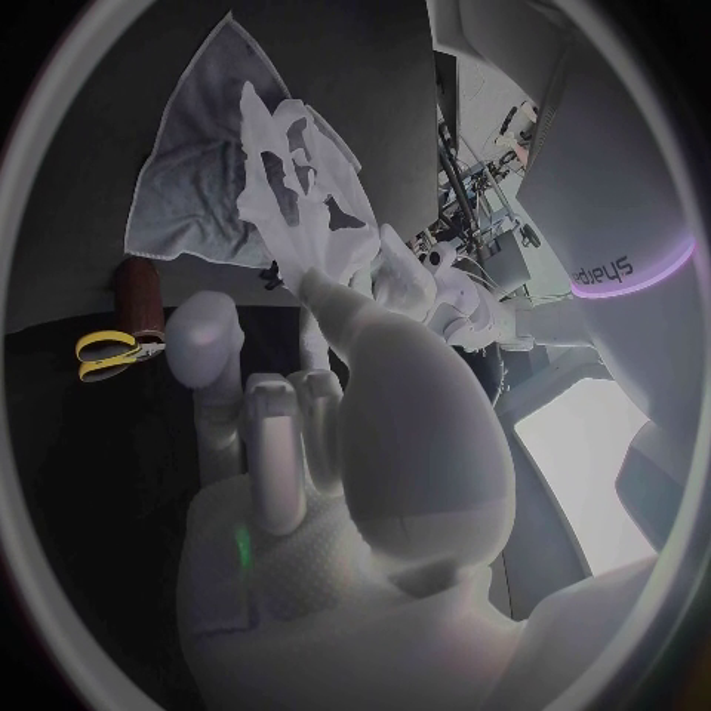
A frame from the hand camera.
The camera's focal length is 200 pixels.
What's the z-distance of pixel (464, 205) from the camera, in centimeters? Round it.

62 centimeters

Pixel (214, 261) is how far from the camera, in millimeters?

306 millimeters

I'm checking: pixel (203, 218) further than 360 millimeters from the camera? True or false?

False

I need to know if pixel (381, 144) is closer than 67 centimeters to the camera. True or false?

True

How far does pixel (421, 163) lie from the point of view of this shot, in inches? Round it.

14 inches

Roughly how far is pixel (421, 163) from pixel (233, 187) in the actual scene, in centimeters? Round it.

38 centimeters

